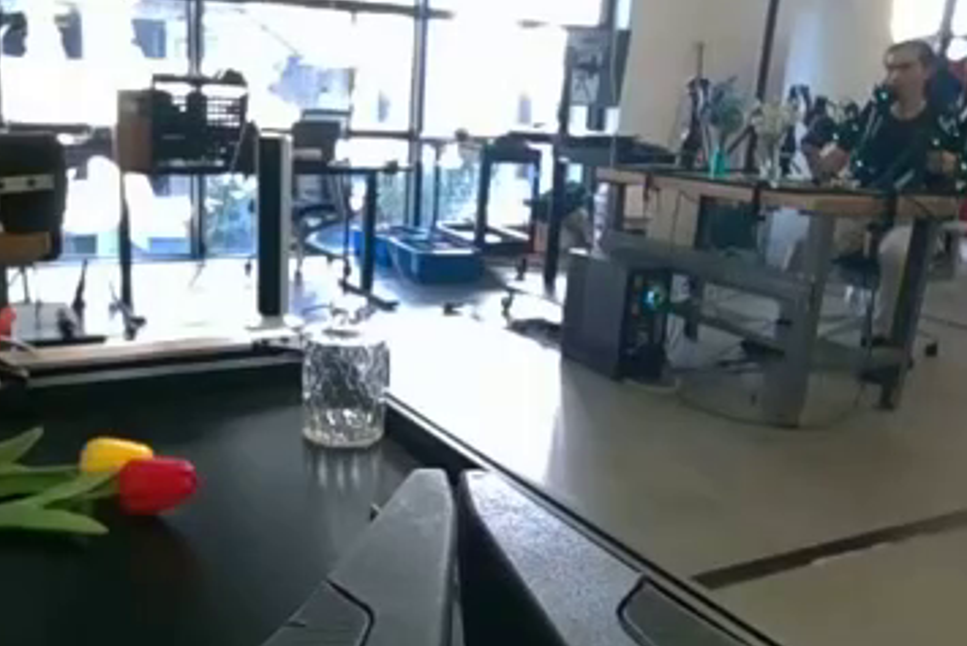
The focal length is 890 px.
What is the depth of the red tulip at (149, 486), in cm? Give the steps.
Actual size ≈ 4.7 cm
Endpoints: (118, 486), (197, 486)
Apparent size = 197 - 118 = 79 px
Distance = focal length * actual size / apparent size = 890 * 4.7 / 79 = 52.9 cm
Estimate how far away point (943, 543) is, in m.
2.39
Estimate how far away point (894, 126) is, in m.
3.31
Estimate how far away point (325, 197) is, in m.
4.88
